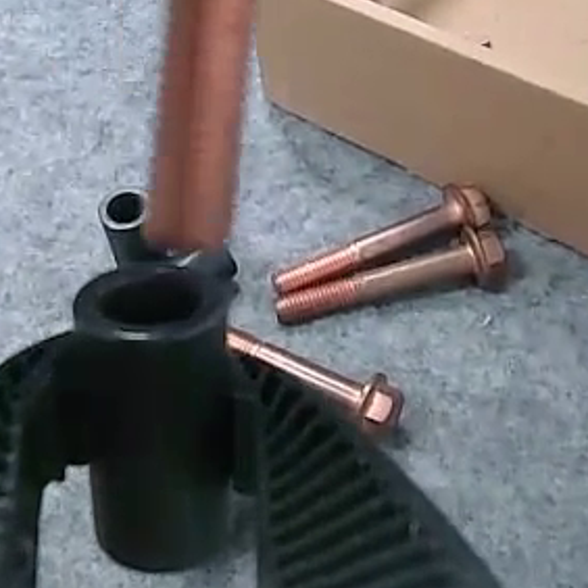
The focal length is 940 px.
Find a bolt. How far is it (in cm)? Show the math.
Position in the image: (461, 207)
Opposite edges: (276, 274), (486, 198)
Size in the image = √((486 − 276)² + (274 − 198)²) = 223 px
Real size ≈ 6.9 cm
Depth = focal length × real size ÷ size in the image = 940 × 6.9 ÷ 223 = 29.1 cm
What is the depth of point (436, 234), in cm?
29.5
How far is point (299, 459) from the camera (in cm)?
10.8
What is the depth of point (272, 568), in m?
0.091
